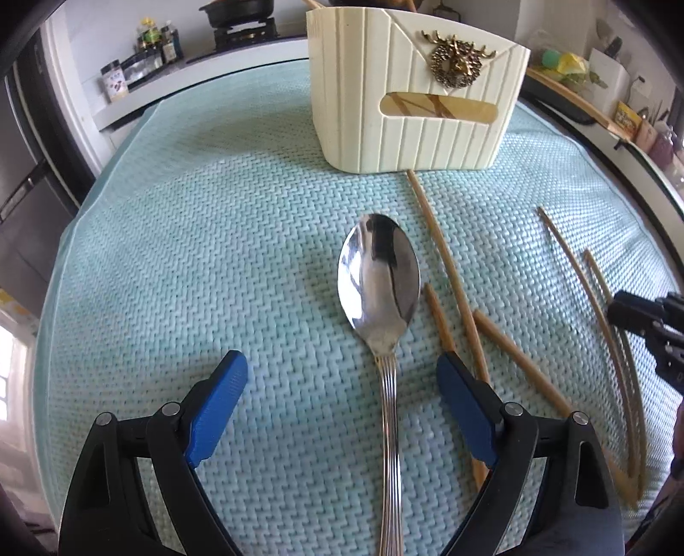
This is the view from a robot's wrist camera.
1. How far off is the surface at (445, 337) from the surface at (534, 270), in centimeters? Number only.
8.6
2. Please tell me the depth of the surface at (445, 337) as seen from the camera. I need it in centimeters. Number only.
11.9
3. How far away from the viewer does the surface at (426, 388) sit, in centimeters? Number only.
10.9
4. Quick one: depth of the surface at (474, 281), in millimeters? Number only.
137
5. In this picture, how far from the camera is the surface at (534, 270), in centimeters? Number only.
14.0
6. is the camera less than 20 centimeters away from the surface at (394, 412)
yes
